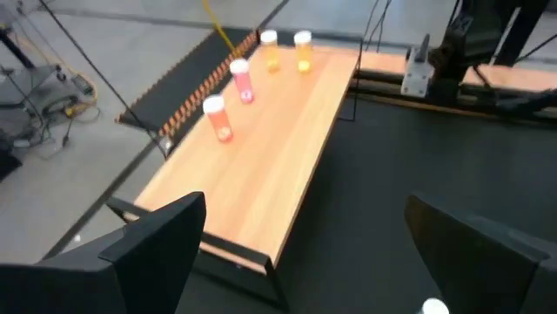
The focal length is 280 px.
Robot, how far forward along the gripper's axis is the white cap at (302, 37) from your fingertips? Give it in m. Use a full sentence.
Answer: Only counting the approach direction, the white cap at (302, 37) is forward of the fingertip plane by 0.384 m.
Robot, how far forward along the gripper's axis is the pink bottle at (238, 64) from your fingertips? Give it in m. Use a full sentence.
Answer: Only counting the approach direction, the pink bottle at (238, 64) is forward of the fingertip plane by 0.334 m.
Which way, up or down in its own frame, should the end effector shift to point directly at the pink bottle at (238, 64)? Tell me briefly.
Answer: It's up in the gripper's frame.
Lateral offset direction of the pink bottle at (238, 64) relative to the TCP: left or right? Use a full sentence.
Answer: To grasp the pink bottle at (238, 64), the jaws have to slide left.
